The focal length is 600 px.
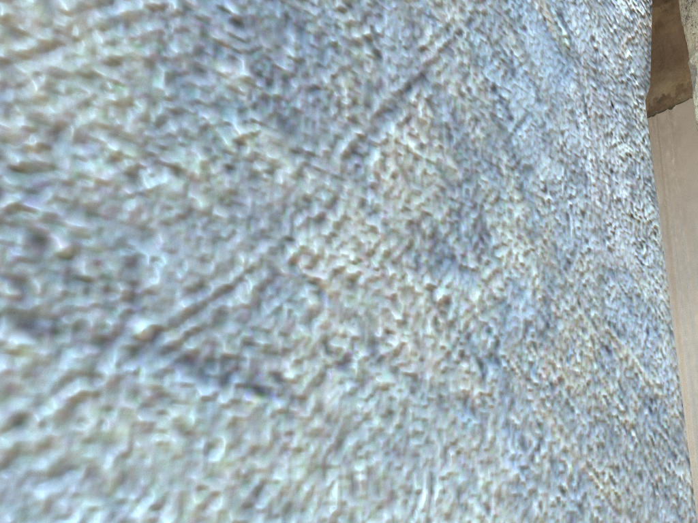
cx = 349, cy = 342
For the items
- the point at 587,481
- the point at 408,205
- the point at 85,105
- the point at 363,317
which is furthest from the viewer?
the point at 587,481

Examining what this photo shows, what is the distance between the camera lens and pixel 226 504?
24 centimetres

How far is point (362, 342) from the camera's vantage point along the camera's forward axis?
0.30 metres

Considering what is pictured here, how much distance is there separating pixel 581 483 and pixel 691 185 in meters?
13.1

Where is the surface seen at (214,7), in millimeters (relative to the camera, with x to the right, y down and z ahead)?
(-63, -157, 280)

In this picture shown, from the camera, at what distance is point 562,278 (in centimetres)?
44

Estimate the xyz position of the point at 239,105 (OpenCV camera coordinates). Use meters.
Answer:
(-0.05, -0.11, 0.28)

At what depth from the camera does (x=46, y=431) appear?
204 millimetres

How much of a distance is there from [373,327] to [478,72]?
22 cm

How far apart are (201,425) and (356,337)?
0.09 meters

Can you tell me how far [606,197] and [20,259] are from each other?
457 mm

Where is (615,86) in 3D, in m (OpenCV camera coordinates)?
(0.25, -0.24, 0.56)

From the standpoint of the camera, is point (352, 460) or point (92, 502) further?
point (352, 460)

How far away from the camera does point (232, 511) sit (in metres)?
0.24

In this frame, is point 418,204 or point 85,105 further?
point 418,204

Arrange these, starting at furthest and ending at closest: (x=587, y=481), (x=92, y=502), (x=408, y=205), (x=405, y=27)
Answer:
(x=587, y=481)
(x=405, y=27)
(x=408, y=205)
(x=92, y=502)

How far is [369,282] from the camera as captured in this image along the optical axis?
0.31 metres

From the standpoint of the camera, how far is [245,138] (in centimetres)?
28

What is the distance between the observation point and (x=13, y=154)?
21 cm

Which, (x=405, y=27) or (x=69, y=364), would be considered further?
(x=405, y=27)

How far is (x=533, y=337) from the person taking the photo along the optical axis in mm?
400

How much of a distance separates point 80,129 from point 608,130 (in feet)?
1.52

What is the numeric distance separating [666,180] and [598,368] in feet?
43.6
